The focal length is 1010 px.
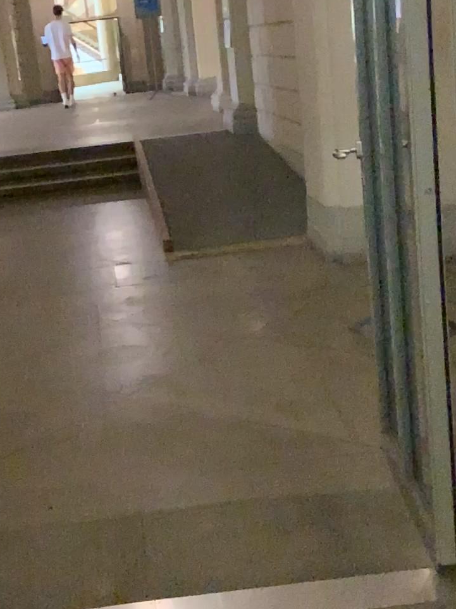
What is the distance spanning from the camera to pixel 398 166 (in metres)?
2.67

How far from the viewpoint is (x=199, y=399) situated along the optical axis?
13.6 feet

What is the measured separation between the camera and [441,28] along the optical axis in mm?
2305

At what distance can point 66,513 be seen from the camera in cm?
324

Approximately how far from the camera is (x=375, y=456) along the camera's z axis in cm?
347

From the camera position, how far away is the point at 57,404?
4.20 m

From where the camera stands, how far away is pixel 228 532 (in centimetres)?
304

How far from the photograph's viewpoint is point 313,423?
12.5 feet
